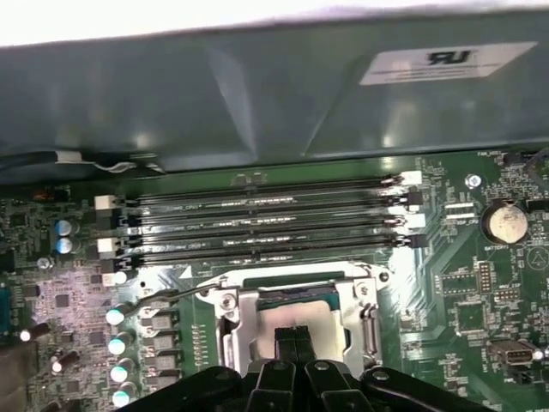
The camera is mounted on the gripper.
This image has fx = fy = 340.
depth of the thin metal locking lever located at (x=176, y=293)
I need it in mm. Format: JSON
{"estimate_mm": 177}
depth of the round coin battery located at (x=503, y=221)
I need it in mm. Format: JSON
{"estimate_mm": 175}
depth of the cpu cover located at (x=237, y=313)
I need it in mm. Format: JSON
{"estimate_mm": 174}
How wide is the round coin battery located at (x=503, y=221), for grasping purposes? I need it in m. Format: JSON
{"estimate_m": 0.023}
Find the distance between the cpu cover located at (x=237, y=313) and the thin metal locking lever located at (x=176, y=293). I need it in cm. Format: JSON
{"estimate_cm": 3.3}
